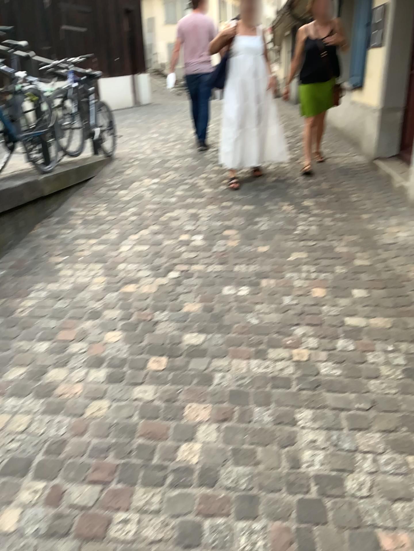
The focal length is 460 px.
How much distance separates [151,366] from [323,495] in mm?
951

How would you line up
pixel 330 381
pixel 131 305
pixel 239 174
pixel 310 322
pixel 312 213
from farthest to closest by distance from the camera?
pixel 239 174
pixel 312 213
pixel 131 305
pixel 310 322
pixel 330 381

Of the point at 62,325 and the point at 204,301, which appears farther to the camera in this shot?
the point at 204,301

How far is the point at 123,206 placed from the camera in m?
4.15

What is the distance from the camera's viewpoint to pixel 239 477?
5.22 ft

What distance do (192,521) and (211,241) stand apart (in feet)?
7.15

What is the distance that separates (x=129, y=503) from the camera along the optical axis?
1518 mm

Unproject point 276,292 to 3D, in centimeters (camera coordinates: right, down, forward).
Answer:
(40, 11, 268)

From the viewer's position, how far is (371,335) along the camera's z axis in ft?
7.46

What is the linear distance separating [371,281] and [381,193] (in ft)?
5.64

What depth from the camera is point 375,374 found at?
2.03 m

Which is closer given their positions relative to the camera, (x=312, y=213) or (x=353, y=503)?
(x=353, y=503)

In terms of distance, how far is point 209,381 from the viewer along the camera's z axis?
2043 millimetres

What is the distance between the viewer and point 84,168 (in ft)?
15.7

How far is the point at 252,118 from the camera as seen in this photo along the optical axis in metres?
4.45

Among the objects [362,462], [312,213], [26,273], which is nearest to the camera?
[362,462]

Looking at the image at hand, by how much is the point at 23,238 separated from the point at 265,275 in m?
1.93

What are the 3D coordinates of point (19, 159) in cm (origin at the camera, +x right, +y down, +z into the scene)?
(-169, -103, 412)

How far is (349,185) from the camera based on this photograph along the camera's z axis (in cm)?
441

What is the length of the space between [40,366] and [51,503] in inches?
30.5

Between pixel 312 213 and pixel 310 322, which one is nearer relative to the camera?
pixel 310 322

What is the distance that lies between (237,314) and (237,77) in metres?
2.74

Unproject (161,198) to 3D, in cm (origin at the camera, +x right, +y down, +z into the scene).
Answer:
(-43, -71, 432)
